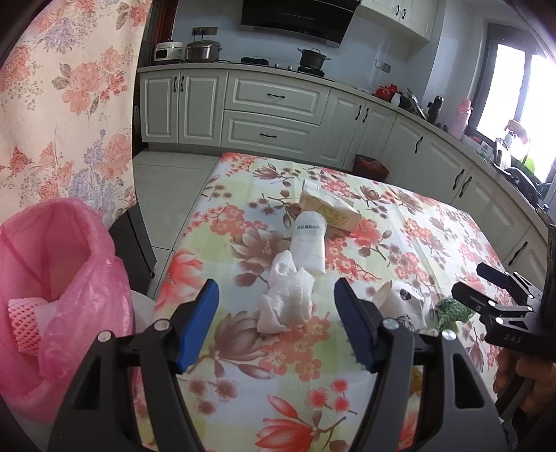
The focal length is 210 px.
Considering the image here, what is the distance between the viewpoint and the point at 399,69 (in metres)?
1.459

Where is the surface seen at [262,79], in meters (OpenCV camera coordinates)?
(-0.104, -1.066, 1.250)

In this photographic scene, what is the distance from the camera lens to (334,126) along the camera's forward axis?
1.480 metres

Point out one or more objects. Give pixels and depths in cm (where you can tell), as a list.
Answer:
- crumpled tissue [288, 296]: 17.2 cm
- pink trash bag [58, 264]

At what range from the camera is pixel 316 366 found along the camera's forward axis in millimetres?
168

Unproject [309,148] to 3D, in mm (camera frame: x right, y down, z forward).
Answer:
(261, -647, 1622)

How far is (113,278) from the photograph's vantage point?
0.138 meters

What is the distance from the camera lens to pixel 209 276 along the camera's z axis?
0.719 ft

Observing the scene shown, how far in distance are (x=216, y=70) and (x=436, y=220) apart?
1.590m

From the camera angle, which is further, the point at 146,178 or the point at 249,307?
the point at 146,178

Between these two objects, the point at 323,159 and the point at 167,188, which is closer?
the point at 167,188

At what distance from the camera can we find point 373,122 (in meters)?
1.430

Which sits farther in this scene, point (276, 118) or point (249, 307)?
point (276, 118)

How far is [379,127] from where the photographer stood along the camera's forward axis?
1.447m

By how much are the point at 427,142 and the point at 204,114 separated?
160.0 cm

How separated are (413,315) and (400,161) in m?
1.515

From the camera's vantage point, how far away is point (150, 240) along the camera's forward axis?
966 millimetres

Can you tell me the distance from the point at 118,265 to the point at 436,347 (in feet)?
0.838
